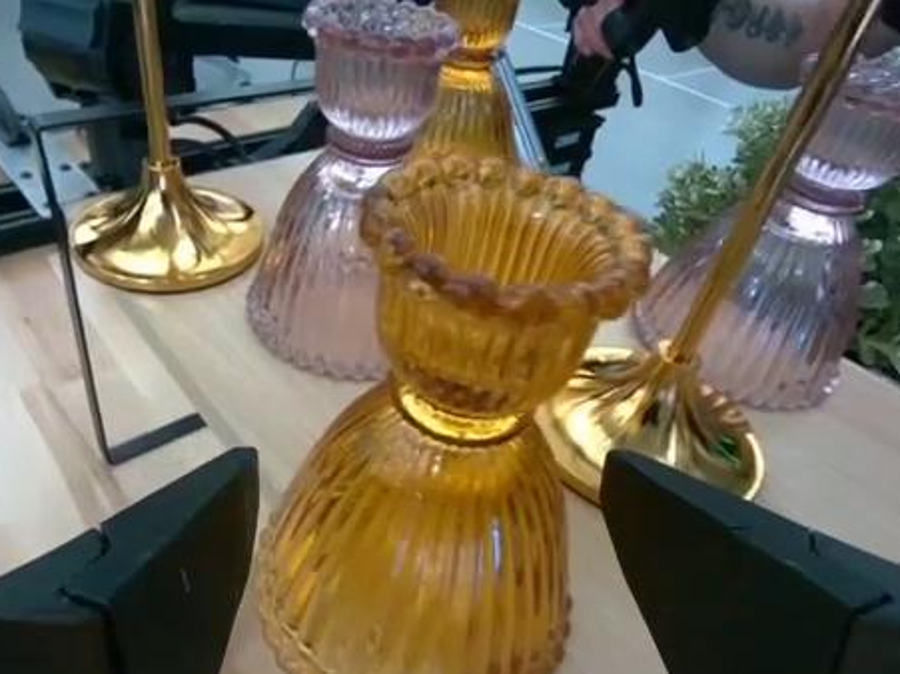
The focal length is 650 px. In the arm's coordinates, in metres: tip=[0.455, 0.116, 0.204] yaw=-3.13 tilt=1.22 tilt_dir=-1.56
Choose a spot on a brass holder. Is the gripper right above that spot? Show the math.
Brass holder: at (635, 403)
Spot straight below the gripper: (436, 475)
Error right in the image ≈ 0.058 m
Error up in the image ≈ 0.050 m
Image right, in the arm's axes = (cos(yaw), sin(yaw)) = (cos(-3.13), sin(-3.13)) = (-1.000, -0.012)
Image up, in the arm's axes = (-sin(yaw), cos(yaw)) = (0.012, -1.000)
Move = error right × image right + error up × image up = 0.058 × (-1.000, -0.012) + 0.050 × (0.012, -1.000) = (-0.057, -0.051) m
New position = tip + move = (0.455, 0.116) + (-0.057, -0.051) = (0.398, 0.065) m
Distance to move = √((-0.057)² + (-0.051)²) = 0.076 m
Lined up (within 0.02 m)? 0.076 ≥ 0.02, so no
